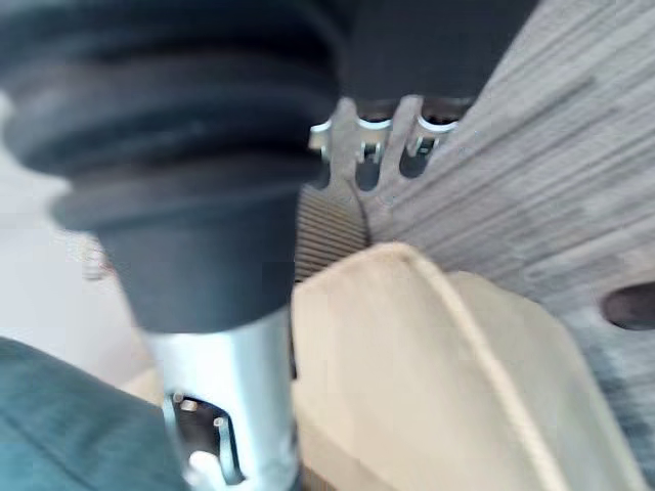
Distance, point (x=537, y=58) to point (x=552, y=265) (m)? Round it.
0.37 m
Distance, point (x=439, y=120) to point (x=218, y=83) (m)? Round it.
0.10 m
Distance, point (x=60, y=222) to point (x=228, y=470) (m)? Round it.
0.06 m
